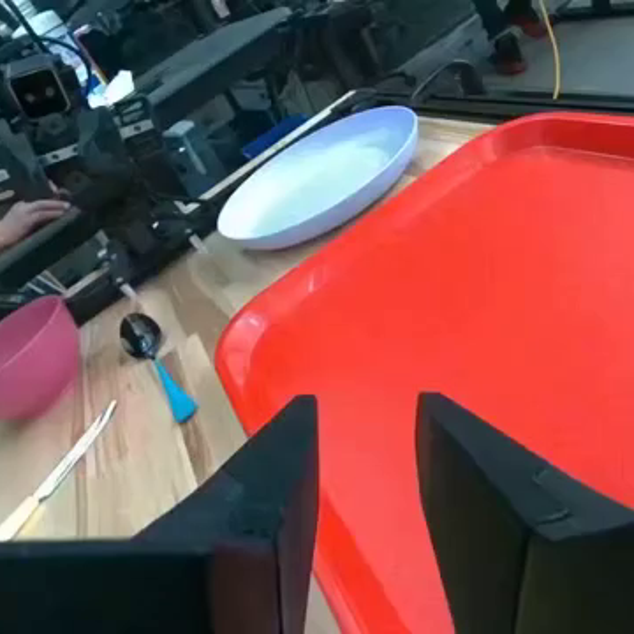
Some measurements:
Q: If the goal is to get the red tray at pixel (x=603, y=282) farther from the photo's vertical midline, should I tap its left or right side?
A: Left
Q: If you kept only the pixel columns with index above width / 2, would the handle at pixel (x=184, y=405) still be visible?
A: No
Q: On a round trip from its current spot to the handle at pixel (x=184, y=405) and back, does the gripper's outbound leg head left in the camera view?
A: Yes
